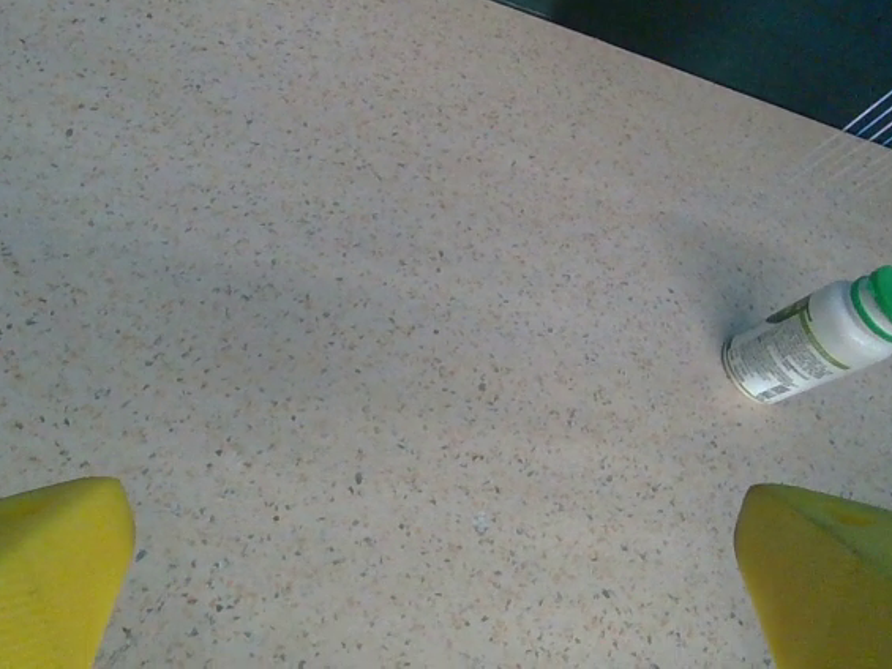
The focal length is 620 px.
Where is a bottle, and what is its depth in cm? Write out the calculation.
Pixel: (850, 325)
Edge pixels: (810, 295), (843, 374)
Size in pixels = √((843 - 810)² + (374 - 295)²) = 86 px
Real size ≈ 4.8 cm
Distance from the camera = focal length · real size / size in pixels = 620 · 4.8 / 86 = 34.6 cm
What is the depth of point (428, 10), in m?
0.478
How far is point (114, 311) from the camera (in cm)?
28.5
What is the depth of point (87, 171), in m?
0.314
